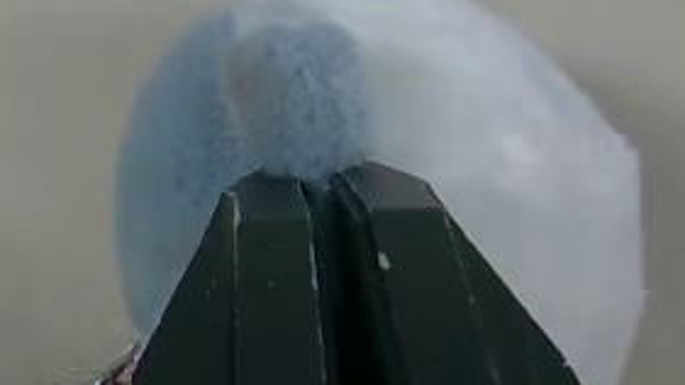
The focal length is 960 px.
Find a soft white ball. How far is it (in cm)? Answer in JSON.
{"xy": [337, 69], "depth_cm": 10.3}
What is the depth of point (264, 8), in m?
0.113
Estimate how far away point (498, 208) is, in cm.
10.9
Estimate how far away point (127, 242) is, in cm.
12.2
